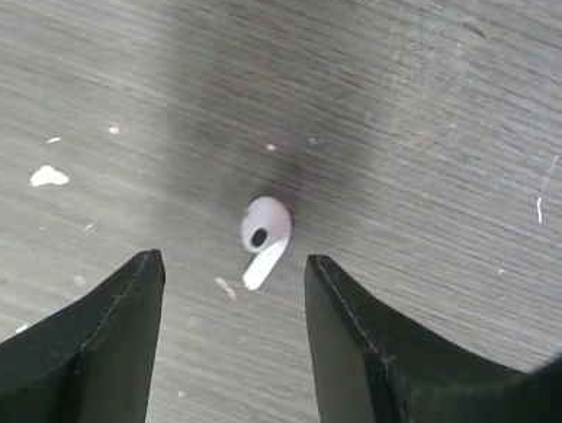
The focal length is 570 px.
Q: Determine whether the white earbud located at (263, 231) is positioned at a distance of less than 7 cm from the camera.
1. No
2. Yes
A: 1.
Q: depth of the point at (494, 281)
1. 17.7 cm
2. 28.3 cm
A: 1.
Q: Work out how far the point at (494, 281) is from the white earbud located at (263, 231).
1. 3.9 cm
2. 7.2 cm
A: 2.
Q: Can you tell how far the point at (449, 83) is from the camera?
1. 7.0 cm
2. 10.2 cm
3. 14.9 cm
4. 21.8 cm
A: 3.
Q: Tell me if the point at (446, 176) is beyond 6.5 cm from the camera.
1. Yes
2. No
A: 1.
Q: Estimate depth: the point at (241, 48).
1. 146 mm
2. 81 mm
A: 1.
